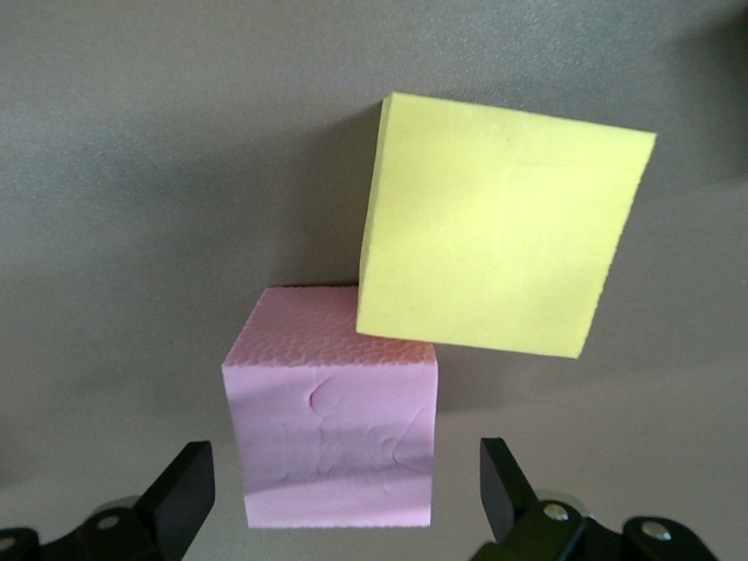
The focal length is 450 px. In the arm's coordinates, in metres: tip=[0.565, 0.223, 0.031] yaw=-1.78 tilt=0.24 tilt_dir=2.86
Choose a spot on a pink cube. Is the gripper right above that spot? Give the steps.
Pink cube: pixel (334, 433)
Spot straight below the gripper: (347, 447)
Error right in the image ≈ -0.001 m
Error up in the image ≈ 0.026 m
Image right, in the arm's axes = (cos(yaw), sin(yaw)) = (cos(-1.78), sin(-1.78)) = (-0.208, -0.978)
Image up, in the arm's axes = (-sin(yaw), cos(yaw)) = (0.978, -0.208)
Move = error right × image right + error up × image up = -0.001 × (-0.208, -0.978) + 0.026 × (0.978, -0.208) = (0.026, -0.004) m
New position = tip + move = (0.565, 0.223) + (0.026, -0.004) = (0.591, 0.219) m
Distance to move = √(0.026² + (-0.004)²) = 0.026 m
Lined up (within 0.02 m)? 0.026 ≥ 0.02, so no
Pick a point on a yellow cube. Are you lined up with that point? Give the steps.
Yellow cube: pixel (504, 222)
Spot straight below the gripper: (347, 447)
Error right in the image ≈ 0.042 m
Error up in the image ≈ 0.089 m
Image right, in the arm's axes = (cos(yaw), sin(yaw)) = (cos(-1.78), sin(-1.78)) = (-0.208, -0.978)
Image up, in the arm's axes = (-sin(yaw), cos(yaw)) = (0.978, -0.208)
Move = error right × image right + error up × image up = 0.042 × (-0.208, -0.978) + 0.089 × (0.978, -0.208) = (0.078, -0.060) m
New position = tip + move = (0.565, 0.223) + (0.078, -0.060) = (0.643, 0.163) m
Distance to move = √(0.078² + (-0.060)²) = 0.098 m
Lined up (within 0.02 m)? 0.098 ≥ 0.02, so no
